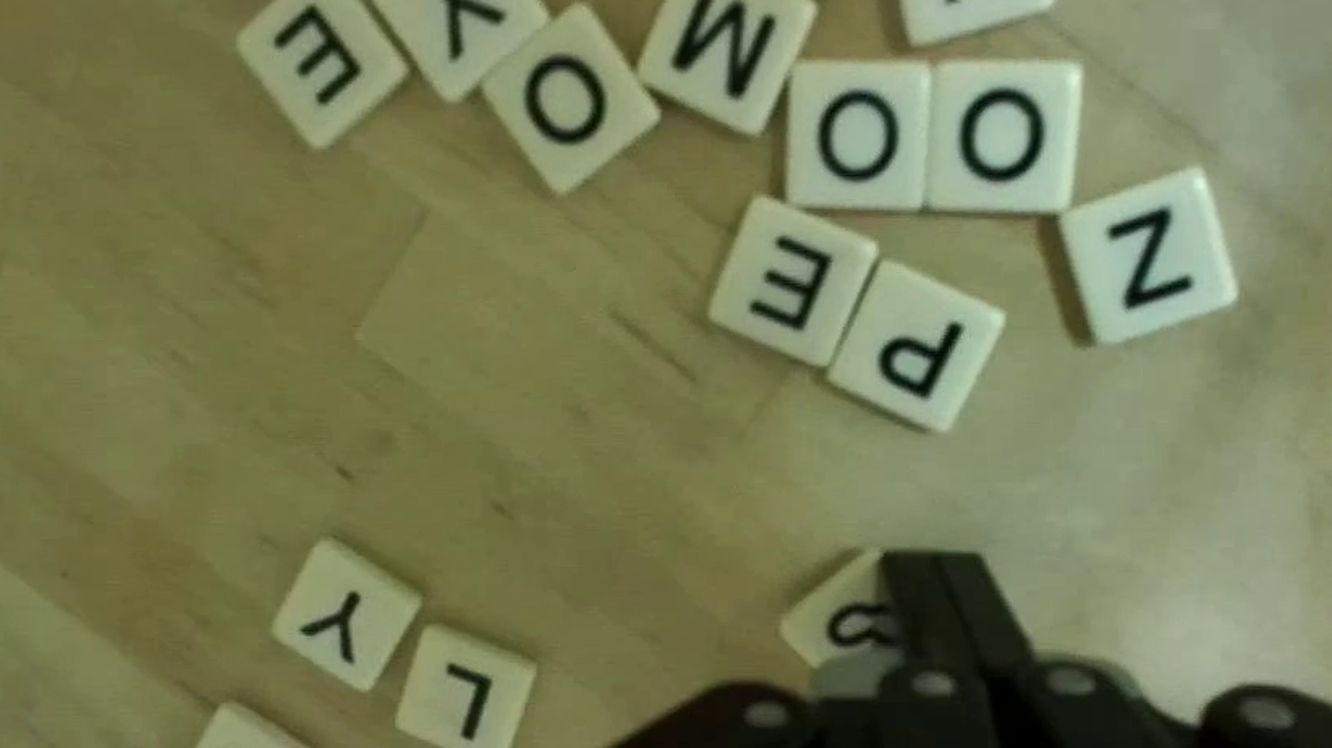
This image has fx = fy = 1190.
**Set the gripper width for the tile at 1145,238: how wide is it? (in inches) Return JSON.**
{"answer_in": 0.7}

